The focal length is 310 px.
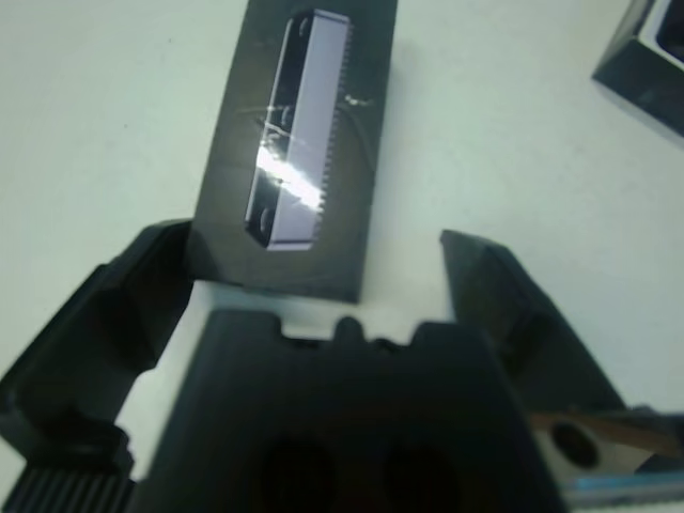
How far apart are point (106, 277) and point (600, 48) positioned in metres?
0.218

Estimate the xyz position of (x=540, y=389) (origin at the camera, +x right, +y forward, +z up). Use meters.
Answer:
(0.049, 0.070, -0.029)

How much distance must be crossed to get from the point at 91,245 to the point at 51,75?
89mm

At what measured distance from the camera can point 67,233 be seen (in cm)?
12.8

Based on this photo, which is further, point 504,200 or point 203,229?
point 504,200

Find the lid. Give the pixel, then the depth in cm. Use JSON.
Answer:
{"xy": [311, 160], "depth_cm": 10.4}

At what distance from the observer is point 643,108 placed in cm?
13.4

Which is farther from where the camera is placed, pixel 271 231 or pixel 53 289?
pixel 53 289

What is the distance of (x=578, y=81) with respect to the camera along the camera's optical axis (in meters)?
0.138

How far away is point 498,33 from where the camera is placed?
144mm

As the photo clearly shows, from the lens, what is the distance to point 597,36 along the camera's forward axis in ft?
0.469

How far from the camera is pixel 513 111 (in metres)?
0.136

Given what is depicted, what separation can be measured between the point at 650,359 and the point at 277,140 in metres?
0.158

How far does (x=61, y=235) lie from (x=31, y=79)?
8.2cm

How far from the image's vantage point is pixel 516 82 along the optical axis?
0.138 metres

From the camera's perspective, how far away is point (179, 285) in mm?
96

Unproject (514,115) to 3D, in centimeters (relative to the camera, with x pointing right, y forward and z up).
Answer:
(8.2, 13.5, 6.1)

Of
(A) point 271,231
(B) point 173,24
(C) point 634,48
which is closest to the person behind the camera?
(A) point 271,231
